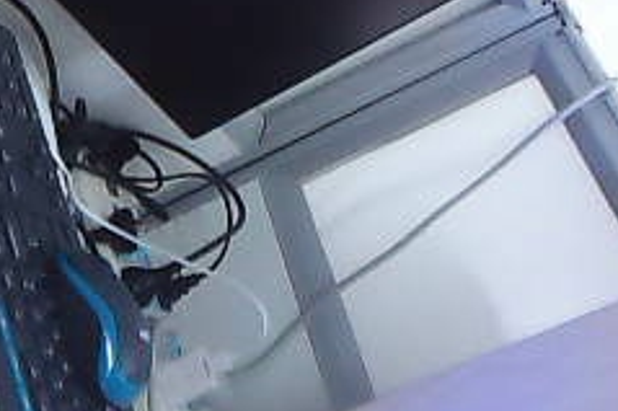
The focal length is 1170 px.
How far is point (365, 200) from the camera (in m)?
1.039
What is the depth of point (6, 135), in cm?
72.8
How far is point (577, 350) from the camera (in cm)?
75.8
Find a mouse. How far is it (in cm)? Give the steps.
Position in the image: (107, 332)
Edges: (95, 256), (120, 404)
Apparent size = √((120 - 95)² + (404 - 256)²) = 150 px
Real size ≈ 8.6 cm
Distance = focal length × real size / apparent size = 1170 × 8.6 / 150 = 67.1 cm
